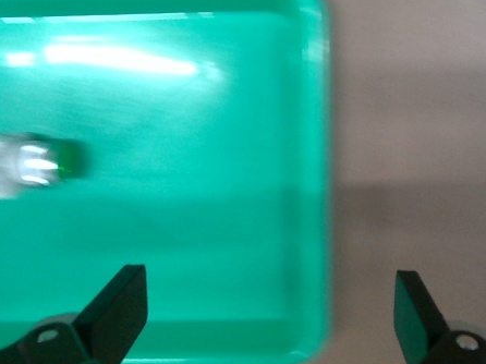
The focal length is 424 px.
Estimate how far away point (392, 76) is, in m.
0.27
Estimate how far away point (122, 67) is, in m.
0.27
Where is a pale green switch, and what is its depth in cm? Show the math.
Pixel: (11, 164)
Edge pixels: (18, 134), (18, 196)
Size in pixels = 196 - 134 = 62 px
True size ≈ 3.9 cm
Depth = focal length × true size / size in pixels = 424 × 3.9 / 62 = 26.7 cm
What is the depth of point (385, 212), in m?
0.29
